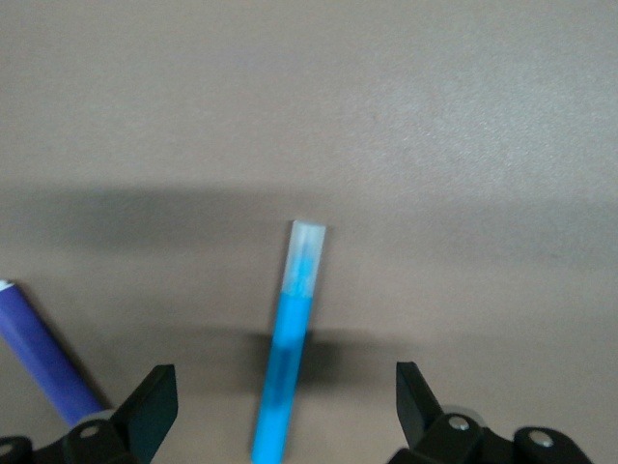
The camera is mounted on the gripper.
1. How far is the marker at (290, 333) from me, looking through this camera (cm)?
17.8
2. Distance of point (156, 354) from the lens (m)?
0.191
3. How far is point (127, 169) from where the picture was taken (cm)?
17.8
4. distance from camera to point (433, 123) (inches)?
6.8
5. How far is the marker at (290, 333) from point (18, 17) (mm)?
191
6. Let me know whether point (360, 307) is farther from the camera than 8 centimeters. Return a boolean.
true
